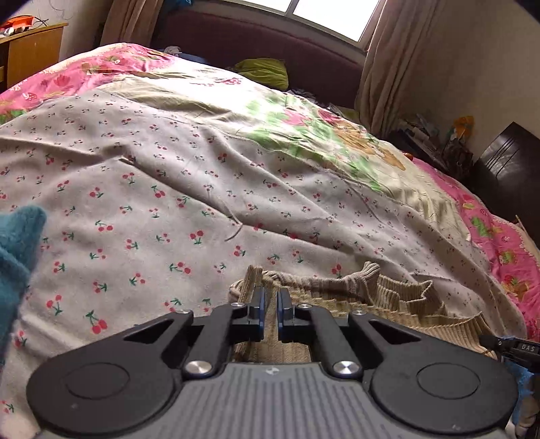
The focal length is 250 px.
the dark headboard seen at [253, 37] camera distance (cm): 144.5
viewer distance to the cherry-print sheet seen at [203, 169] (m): 0.308
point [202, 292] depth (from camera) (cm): 20.1
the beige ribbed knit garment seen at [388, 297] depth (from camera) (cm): 26.2
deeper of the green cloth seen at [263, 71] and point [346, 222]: green cloth seen at [263, 71]
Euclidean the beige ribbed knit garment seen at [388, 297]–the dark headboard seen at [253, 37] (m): 1.956
